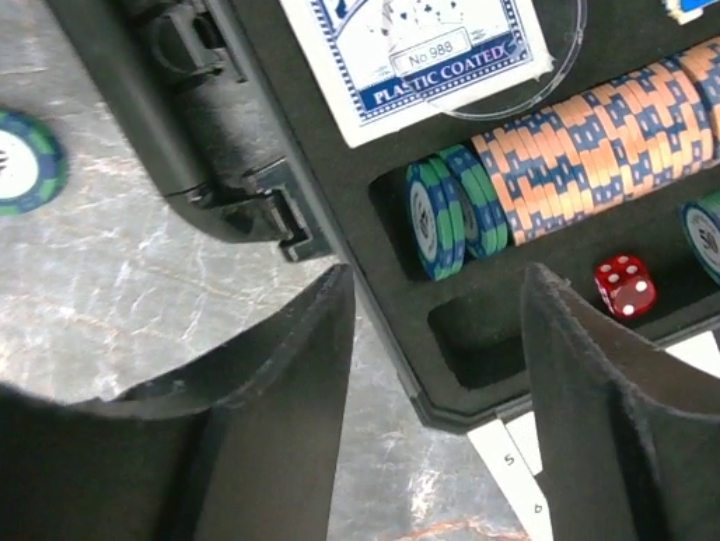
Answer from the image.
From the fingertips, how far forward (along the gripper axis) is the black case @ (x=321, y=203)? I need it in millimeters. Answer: 41 millimeters
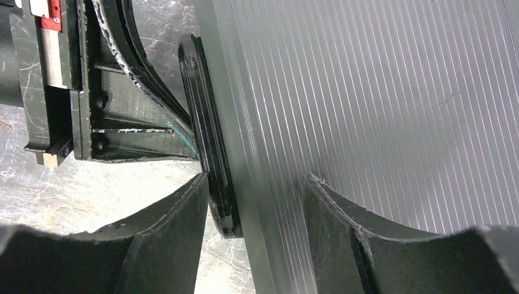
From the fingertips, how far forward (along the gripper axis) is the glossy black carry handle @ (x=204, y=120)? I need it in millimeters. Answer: 29 millimeters
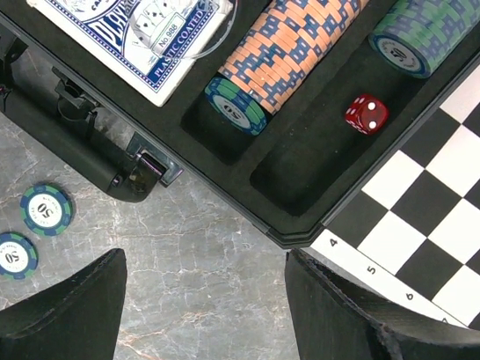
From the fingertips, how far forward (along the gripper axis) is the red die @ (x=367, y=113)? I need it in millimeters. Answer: 100 millimeters
